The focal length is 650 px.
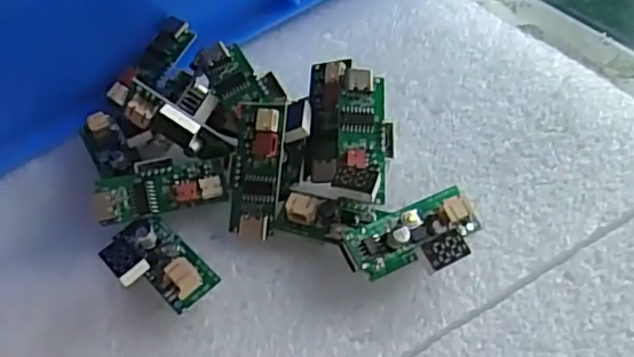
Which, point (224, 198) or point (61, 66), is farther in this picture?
point (61, 66)

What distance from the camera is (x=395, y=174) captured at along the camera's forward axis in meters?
0.197

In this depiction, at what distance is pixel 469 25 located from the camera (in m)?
0.246

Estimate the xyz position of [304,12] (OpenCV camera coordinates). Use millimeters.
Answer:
(-5, -68, 265)

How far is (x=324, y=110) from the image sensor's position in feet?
0.638

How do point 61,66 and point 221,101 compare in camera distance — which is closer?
point 221,101

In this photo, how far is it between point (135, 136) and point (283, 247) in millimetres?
62

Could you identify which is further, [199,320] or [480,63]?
[480,63]

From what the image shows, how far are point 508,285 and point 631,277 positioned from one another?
30 millimetres

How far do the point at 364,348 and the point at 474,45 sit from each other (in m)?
0.130

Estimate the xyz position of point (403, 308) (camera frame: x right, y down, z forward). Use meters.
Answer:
(0.022, 0.033, 0.165)

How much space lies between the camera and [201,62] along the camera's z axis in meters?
0.214

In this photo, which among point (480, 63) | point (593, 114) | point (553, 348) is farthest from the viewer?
point (480, 63)

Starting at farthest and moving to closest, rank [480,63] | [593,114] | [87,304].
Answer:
[480,63] → [593,114] → [87,304]

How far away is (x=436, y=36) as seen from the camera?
0.243 metres

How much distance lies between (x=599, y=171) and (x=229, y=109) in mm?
113

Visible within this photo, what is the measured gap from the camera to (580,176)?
0.609ft

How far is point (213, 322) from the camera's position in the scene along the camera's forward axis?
0.169 metres

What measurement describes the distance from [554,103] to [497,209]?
0.162 ft

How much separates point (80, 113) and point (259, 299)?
4.18 inches

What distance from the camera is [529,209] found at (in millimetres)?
180

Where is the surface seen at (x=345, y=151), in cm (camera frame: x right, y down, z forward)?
(0.8, -0.8, 18.7)

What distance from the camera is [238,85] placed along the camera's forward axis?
0.208m
